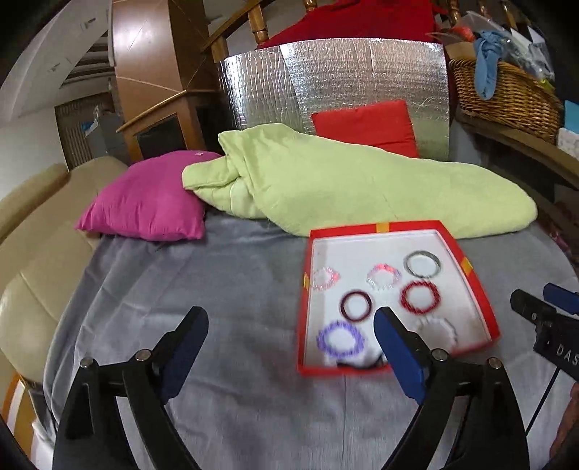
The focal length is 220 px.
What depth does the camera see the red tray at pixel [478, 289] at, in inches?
Its depth is about 9.1 in.
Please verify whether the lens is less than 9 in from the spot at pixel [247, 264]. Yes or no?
No
